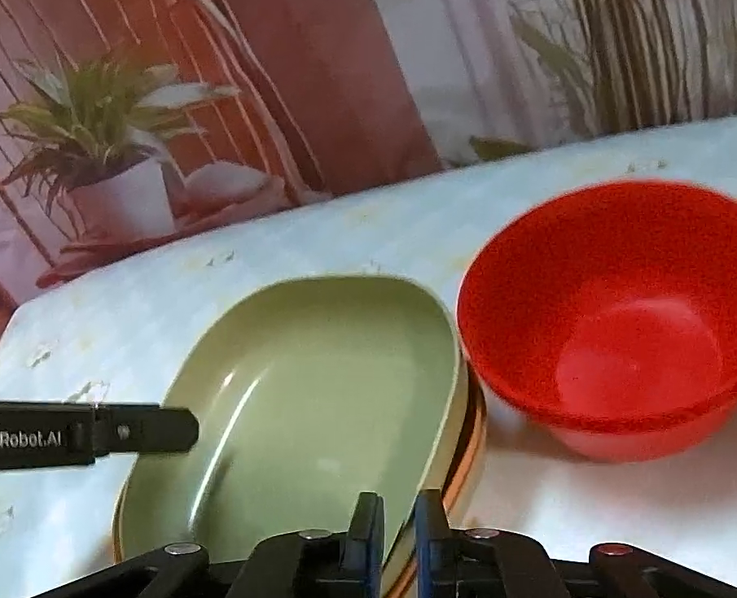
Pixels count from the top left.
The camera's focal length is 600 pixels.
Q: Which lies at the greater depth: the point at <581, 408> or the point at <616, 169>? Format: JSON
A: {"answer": "point at <616, 169>"}
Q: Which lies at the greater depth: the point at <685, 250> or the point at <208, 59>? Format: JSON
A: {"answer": "point at <208, 59>"}
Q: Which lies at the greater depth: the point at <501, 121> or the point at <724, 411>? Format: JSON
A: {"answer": "point at <501, 121>"}
